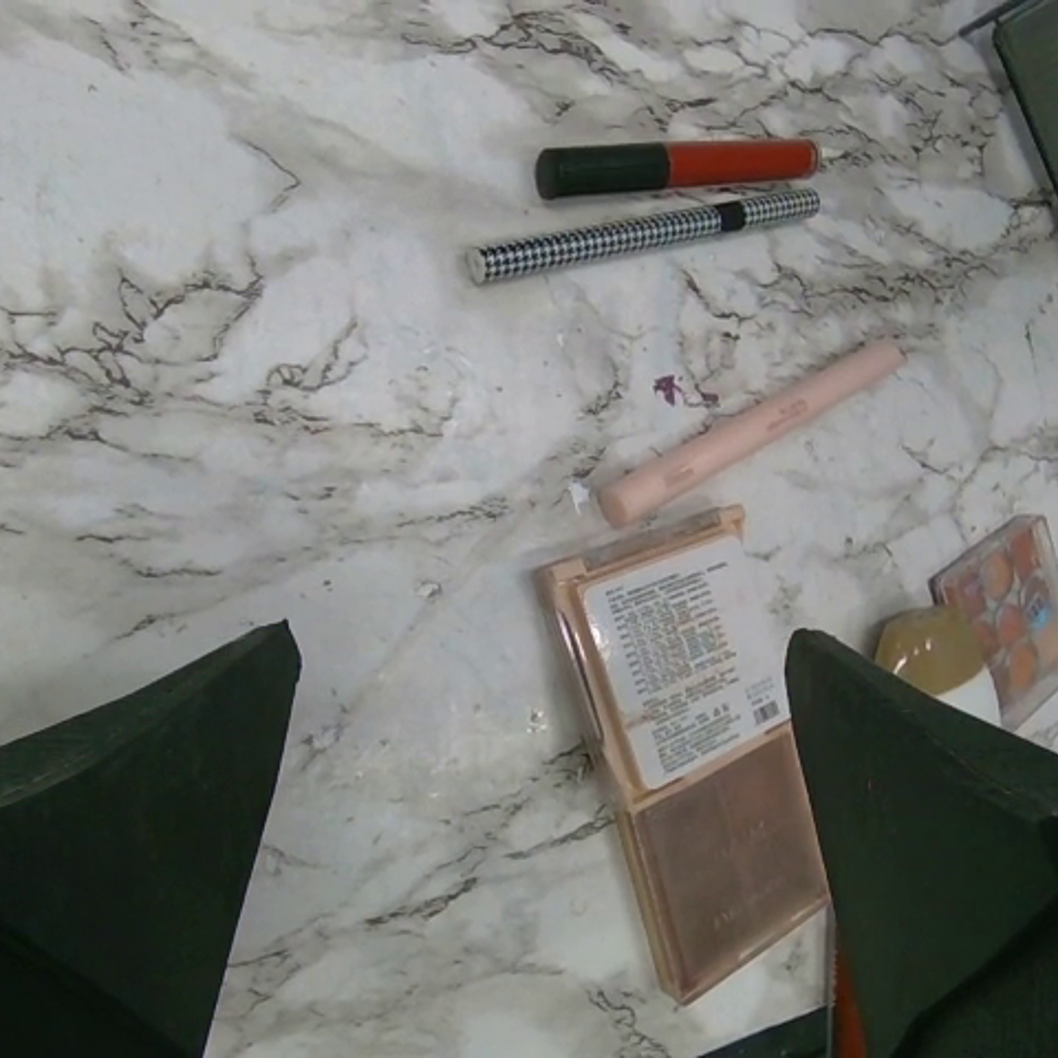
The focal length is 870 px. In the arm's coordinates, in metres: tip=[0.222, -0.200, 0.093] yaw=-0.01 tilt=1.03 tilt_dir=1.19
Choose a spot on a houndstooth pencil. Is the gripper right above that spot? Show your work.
Houndstooth pencil: pixel (662, 230)
Going straight down, the gripper lands at: (382, 628)
Error right in the image ≈ 0.078 m
Error up in the image ≈ 0.116 m
Image right, in the arm's axes = (cos(yaw), sin(yaw)) = (cos(-0.01), sin(-0.01)) = (1.000, -0.010)
Image up, in the arm's axes = (-sin(yaw), cos(yaw)) = (0.010, 1.000)
Move = error right · image right + error up · image up = 0.078 · (1.000, -0.010) + 0.116 · (0.010, 1.000) = (0.079, 0.115) m
Target = tip + move = (0.222, -0.200) + (0.079, 0.115) = (0.301, -0.085) m
Distance to move = √(0.079² + 0.115²) = 0.140 m
Lined up (within 0.02 m)? 0.140 ≥ 0.02, so no
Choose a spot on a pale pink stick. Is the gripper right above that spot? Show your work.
Pale pink stick: pixel (739, 435)
Going straight down, the gripper lands at: (382, 628)
Error right in the image ≈ 0.111 m
Error up in the image ≈ 0.058 m
Image right, in the arm's axes = (cos(yaw), sin(yaw)) = (cos(-0.01), sin(-0.01)) = (1.000, -0.010)
Image up, in the arm's axes = (-sin(yaw), cos(yaw)) = (0.010, 1.000)
Move = error right · image right + error up · image up = 0.111 · (1.000, -0.010) + 0.058 · (0.010, 1.000) = (0.112, 0.057) m
Target = tip + move = (0.222, -0.200) + (0.112, 0.057) = (0.334, -0.143) m
Distance to move = √(0.112² + 0.057²) = 0.126 m
Lined up (within 0.02 m)? 0.126 ≥ 0.02, so no
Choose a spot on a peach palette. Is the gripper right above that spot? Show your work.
Peach palette: pixel (1003, 585)
Going straight down, the gripper lands at: (382, 628)
Error right in the image ≈ 0.240 m
Error up in the image ≈ 0.011 m
Image right, in the arm's axes = (cos(yaw), sin(yaw)) = (cos(-0.01), sin(-0.01)) = (1.000, -0.010)
Image up, in the arm's axes = (-sin(yaw), cos(yaw)) = (0.010, 1.000)
Move = error right · image right + error up · image up = 0.240 · (1.000, -0.010) + 0.011 · (0.010, 1.000) = (0.240, 0.009) m
Target = tip + move = (0.222, -0.200) + (0.240, 0.009) = (0.462, -0.191) m
Distance to move = √(0.240² + 0.009²) = 0.240 m
Lined up (within 0.02 m)? 0.240 ≥ 0.02, so no
